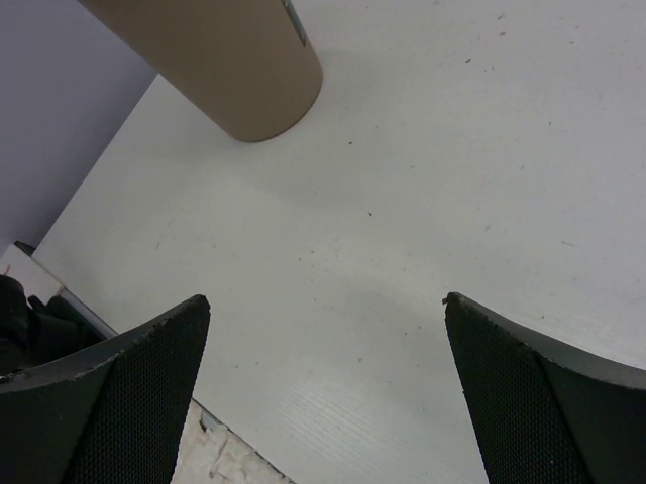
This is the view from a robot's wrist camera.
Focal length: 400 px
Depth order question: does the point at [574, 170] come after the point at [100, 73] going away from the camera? No.
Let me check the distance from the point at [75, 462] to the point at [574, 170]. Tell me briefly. Close to 379 mm.
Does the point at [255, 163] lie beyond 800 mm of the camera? No.
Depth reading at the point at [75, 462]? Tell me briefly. Estimated at 72 mm.
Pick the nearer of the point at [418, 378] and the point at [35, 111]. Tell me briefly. The point at [418, 378] is in front.
